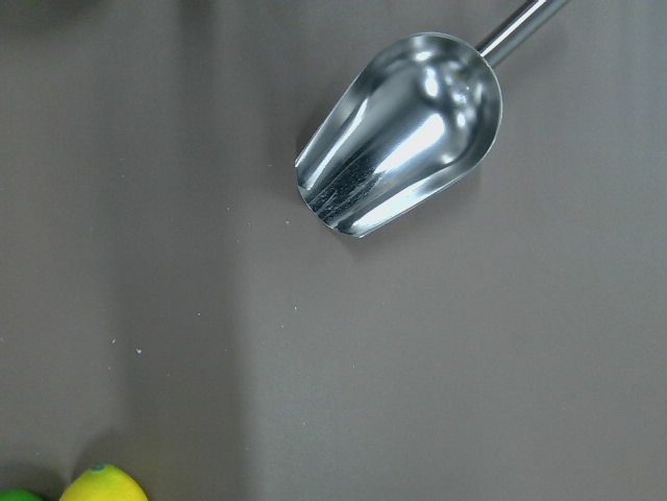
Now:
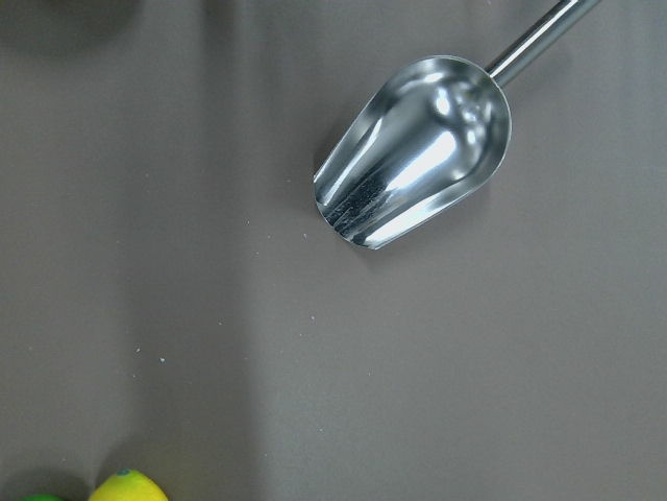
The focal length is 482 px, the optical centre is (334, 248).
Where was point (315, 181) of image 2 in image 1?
[297, 165]
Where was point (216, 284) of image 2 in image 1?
[194, 273]
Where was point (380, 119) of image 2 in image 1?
[366, 100]
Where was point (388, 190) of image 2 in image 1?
[374, 175]
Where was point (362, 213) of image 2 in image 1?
[346, 199]
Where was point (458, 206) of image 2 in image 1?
[447, 191]
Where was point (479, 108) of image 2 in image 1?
[470, 89]
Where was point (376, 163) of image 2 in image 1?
[362, 146]
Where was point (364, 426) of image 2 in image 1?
[348, 419]
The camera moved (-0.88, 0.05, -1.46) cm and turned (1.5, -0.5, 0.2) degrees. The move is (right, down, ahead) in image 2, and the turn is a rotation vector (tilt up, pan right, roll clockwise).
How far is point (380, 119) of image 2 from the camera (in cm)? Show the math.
In image 1: (366, 100)
Lens distortion: small
Without the rotation = (366, 100) rotated by (-1.5, 0.5, -0.2) degrees = (369, 113)
Disparity in x = 369 − 380 = -11 px
Pixels from centre = 369 − 334 = 35 px
Depth = (focal length × move right − pixels from centre × move ahead) / disparity = (482 × (-0.88) − 35 × (-1.46)) / (-11) = (-424.16 − (-51.1)) / (-11) = -373.06 / (-11) = 33.9 cm
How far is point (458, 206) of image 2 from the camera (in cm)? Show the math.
In image 1: (447, 191)
Lens distortion: small
Without the rotation = (447, 191) rotated by (-1.5, 0.5, -0.2) degrees = (451, 203)
Disparity in x = 451 − 458 = -7 px, too small to triangulate
Estimated depth ≈ 37.0 cm
